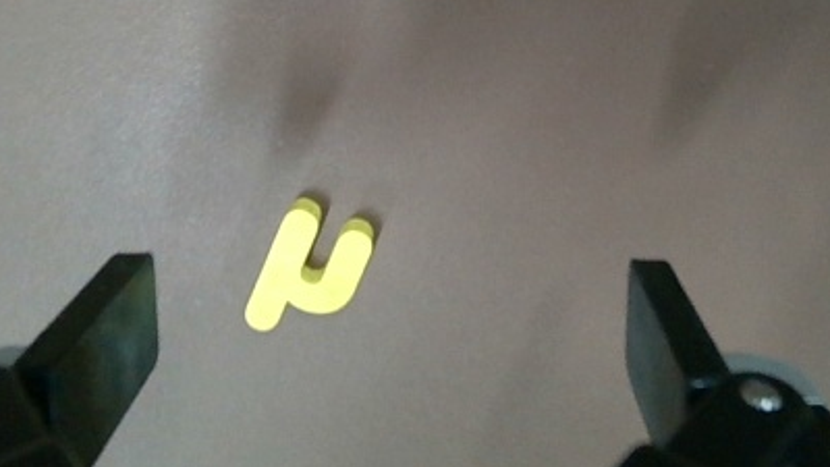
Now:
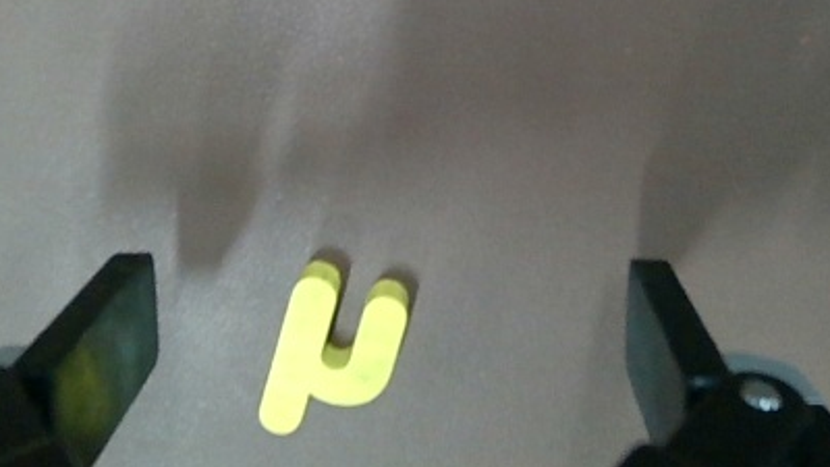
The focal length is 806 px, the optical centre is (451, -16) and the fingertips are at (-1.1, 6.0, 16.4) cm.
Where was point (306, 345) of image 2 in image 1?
[288, 262]
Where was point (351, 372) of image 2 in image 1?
[322, 287]
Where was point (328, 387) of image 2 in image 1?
[303, 297]
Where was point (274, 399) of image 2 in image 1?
[259, 302]
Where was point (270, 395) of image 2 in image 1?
[256, 298]
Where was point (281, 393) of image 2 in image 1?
[264, 298]
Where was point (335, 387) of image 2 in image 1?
[308, 297]
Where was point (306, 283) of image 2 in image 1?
[294, 214]
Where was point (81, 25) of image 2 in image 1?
out of view
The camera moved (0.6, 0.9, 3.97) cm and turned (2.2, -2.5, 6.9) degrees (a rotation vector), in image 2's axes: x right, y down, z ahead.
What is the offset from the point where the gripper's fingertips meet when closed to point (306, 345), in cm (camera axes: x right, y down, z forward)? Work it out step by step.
Match in image 1: (288, 262)
Lens distortion: small
Without the rotation = (288, 262) rotated by (-2.2, 2.5, -6.9) degrees = (359, 311)
Disparity in x = 359 - 306 = 53 px
Pixels from centre = 359 - 451 = -92 px
Depth = (focal length * move right - pixels from centre * move ahead) / disparity = (806 * 0.6 - (-92) * 3.97) / 53 = (483.6 - (-365.24)) / 53 = 848.84 / 53 = 16.0 cm
Right of the camera = (x - centre x) * depth / focal length = (306 - 451) * 16.0 / 806 = -2.9 cm
Down from the camera = (y - centre y) * depth / focal length = (345 - (-16)) * 16.0 / 806 = 7.2 cm
From the fingertips = (right, down, depth) - fingertips = (-2.9, 7.2, 16.0) - (-1.1, 6.0, 16.4) = (-1.8, 1.2, -0.4) cm
Between the fingers? maybe
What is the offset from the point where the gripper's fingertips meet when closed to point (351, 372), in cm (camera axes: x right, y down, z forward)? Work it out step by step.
Match in image 1: (322, 287)
Lens distortion: small
Without the rotation = (322, 287) rotated by (-2.2, 2.5, -6.9) degrees = (396, 333)
Disparity in x = 396 - 351 = 45 px
Pixels from centre = 396 - 451 = -55 px
Depth = (focal length * move right - pixels from centre * move ahead) / disparity = (806 * 0.6 - (-55) * 3.97) / 45 = (483.6 - (-218.35)) / 45 = 701.95 / 45 = 15.6 cm
Right of the camera = (x - centre x) * depth / focal length = (351 - 451) * 15.6 / 806 = -1.9 cm
Down from the camera = (y - centre y) * depth / focal length = (372 - (-16)) * 15.6 / 806 = 7.5 cm
From the fingertips = (right, down, depth) - fingertips = (-1.9, 7.5, 15.6) - (-1.1, 6.0, 16.4) = (-0.8, 1.5, -0.8) cm
Between the fingers? maybe
